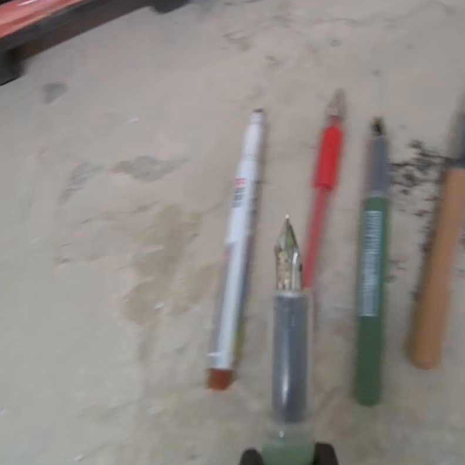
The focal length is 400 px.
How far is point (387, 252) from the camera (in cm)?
16.6
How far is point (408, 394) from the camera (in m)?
0.15
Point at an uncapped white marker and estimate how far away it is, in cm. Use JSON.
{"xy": [238, 247], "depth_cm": 17.7}
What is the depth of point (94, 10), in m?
0.24
